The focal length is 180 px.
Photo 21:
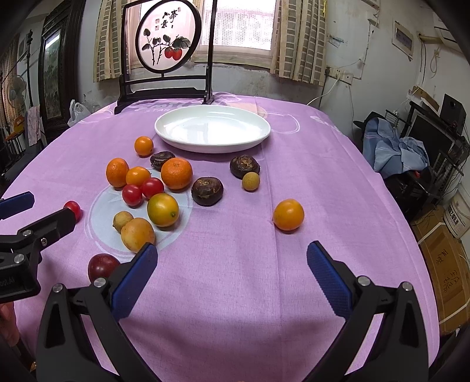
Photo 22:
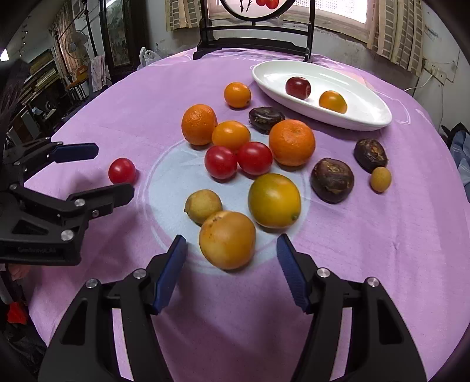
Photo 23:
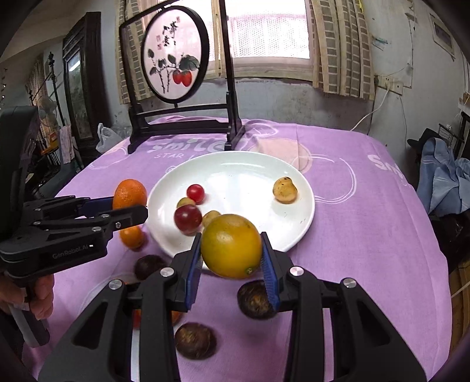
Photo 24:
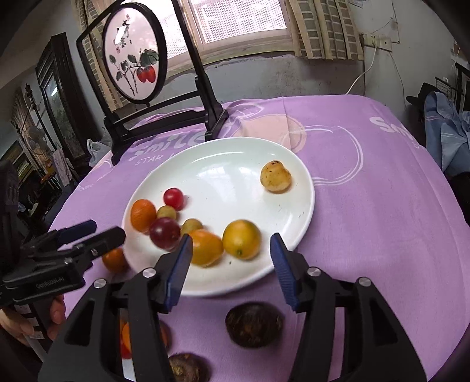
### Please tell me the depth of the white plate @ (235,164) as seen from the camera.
From the viewpoint of this photo, the white plate @ (235,164) is 284 millimeters away.

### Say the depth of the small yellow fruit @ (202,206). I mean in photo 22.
The distance between the lens and the small yellow fruit @ (202,206) is 122 millimeters.

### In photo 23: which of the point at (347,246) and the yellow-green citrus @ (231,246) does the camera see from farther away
Between the point at (347,246) and the yellow-green citrus @ (231,246), the greater distance from the camera belongs to the point at (347,246).

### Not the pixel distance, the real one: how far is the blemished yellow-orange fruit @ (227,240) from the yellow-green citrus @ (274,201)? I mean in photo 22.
The distance separating the blemished yellow-orange fruit @ (227,240) and the yellow-green citrus @ (274,201) is roughly 39 millimeters.

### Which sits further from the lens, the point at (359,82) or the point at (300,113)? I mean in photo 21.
Looking at the point at (300,113) and the point at (359,82), the one further back is the point at (359,82).

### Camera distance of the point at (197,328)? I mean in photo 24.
The distance between the lens and the point at (197,328) is 135 millimeters.

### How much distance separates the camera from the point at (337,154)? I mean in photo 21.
The z-distance from the camera to the point at (337,154) is 365 millimeters.

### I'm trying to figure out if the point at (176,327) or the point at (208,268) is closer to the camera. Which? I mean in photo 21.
Depth-wise, of the point at (176,327) and the point at (208,268), the nearer is the point at (176,327).

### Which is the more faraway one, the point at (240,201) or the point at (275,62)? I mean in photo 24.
Looking at the point at (240,201) and the point at (275,62), the one further back is the point at (275,62).

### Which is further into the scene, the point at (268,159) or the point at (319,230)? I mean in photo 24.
Comparing how far the point at (268,159) and the point at (319,230) are from the camera, the farther is the point at (268,159).

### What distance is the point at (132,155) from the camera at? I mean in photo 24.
Seen from the camera, the point at (132,155) lies at a depth of 463 millimeters.

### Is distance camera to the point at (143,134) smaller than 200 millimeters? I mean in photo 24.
no

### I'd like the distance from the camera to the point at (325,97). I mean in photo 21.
The depth of the point at (325,97) is 999 millimeters.

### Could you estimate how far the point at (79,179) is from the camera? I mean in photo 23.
From the look of it, the point at (79,179) is 394 millimeters from the camera.

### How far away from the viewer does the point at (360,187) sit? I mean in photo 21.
The range from the camera to the point at (360,187) is 284 millimeters.

